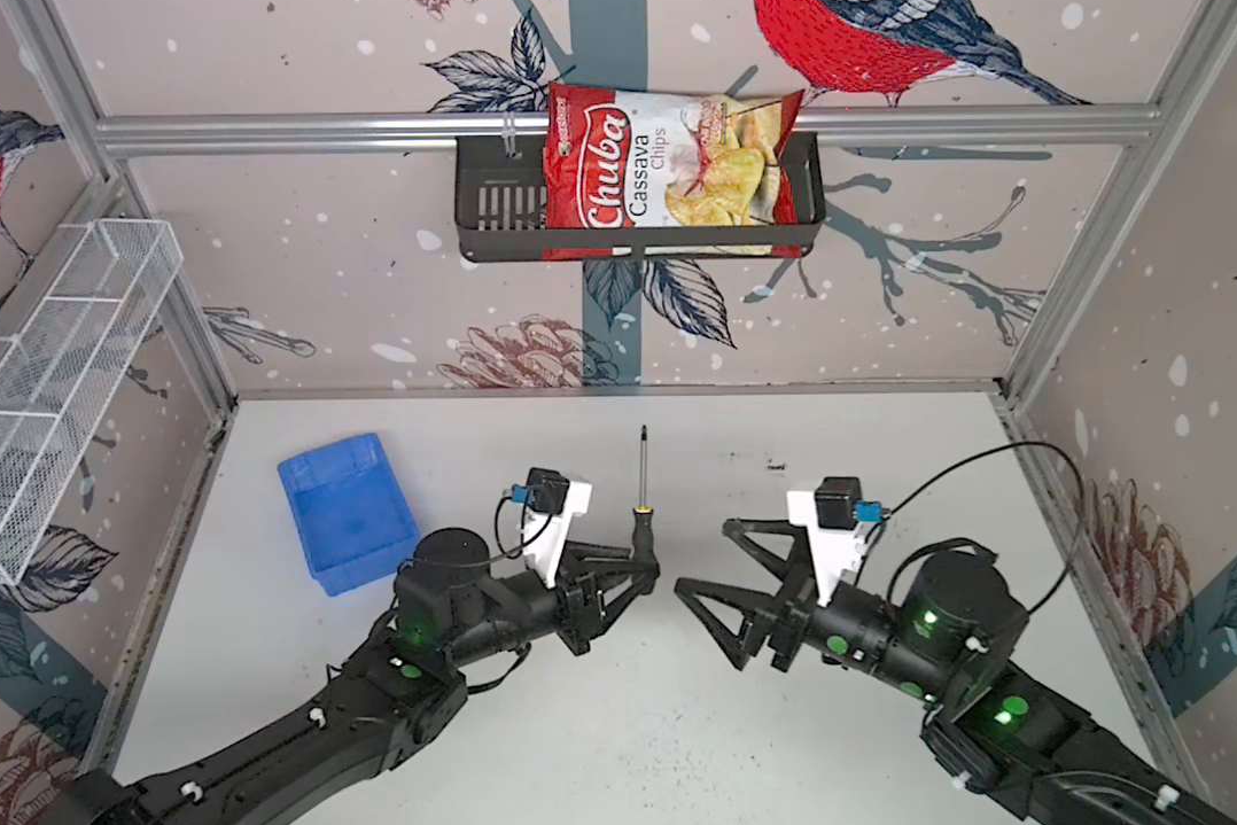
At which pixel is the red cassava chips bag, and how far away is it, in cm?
(613, 157), 88.8 cm
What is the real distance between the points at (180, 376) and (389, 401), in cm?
29.2
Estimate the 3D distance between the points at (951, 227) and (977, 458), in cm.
64.1
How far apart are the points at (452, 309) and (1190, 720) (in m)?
1.033
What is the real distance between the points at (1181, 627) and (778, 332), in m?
0.606
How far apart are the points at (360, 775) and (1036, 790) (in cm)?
44.5
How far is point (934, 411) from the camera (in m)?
1.215
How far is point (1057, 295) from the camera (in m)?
1.133
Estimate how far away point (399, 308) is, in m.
1.174
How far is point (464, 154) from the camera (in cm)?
93.1
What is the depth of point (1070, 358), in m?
1.184
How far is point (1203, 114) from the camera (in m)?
0.913
